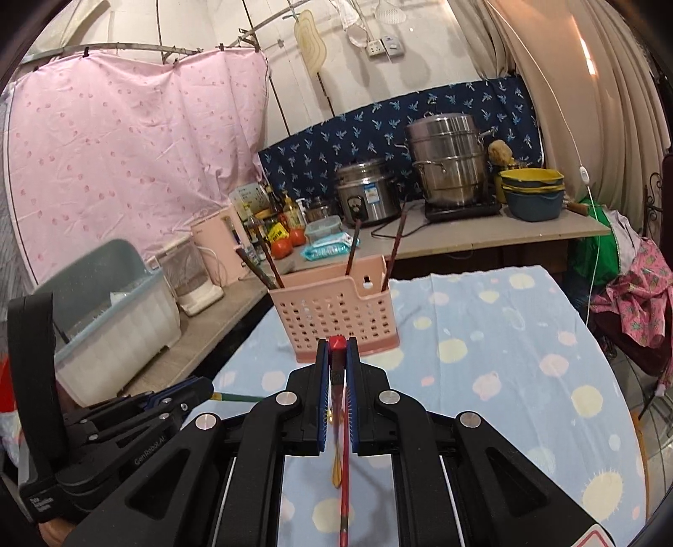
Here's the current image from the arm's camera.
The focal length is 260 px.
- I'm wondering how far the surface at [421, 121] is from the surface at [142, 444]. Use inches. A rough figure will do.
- 38 in
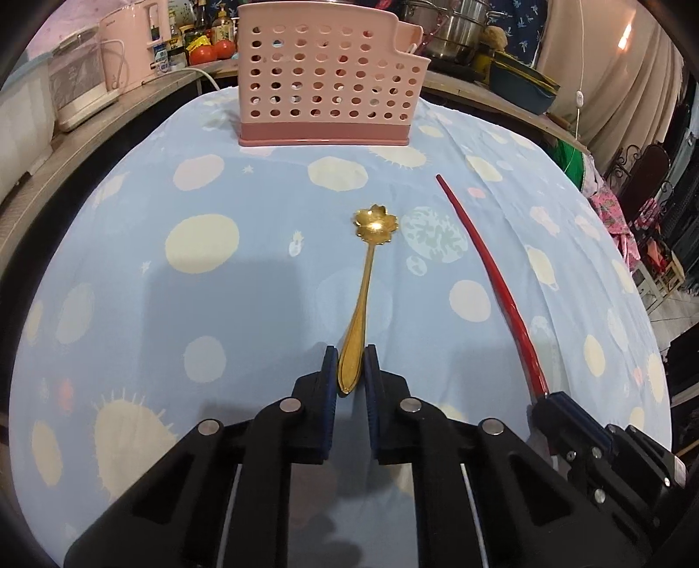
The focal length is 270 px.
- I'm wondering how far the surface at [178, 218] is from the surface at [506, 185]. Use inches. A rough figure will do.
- 13 in
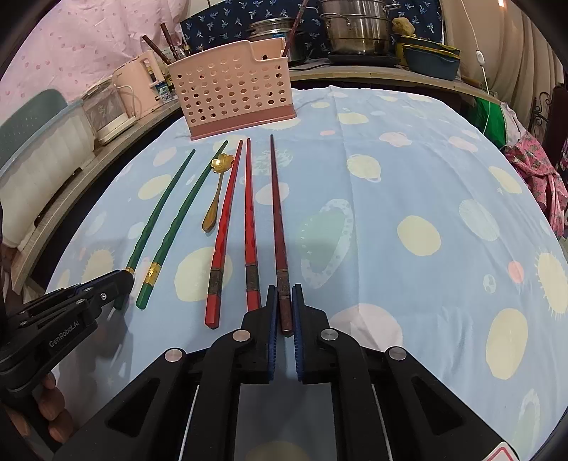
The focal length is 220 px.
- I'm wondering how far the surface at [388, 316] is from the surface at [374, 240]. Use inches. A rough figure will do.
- 2 in
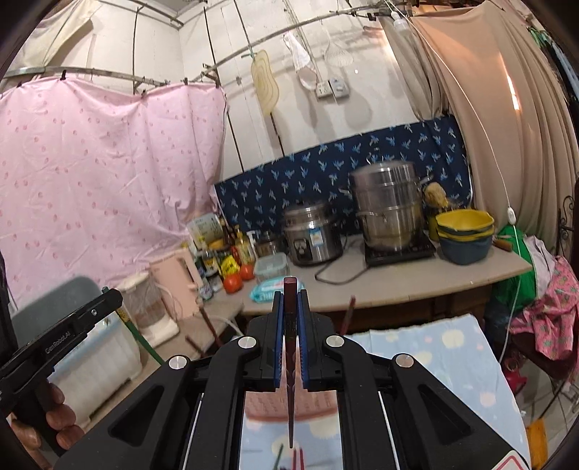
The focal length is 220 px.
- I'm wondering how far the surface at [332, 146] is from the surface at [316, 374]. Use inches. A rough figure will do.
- 45 in
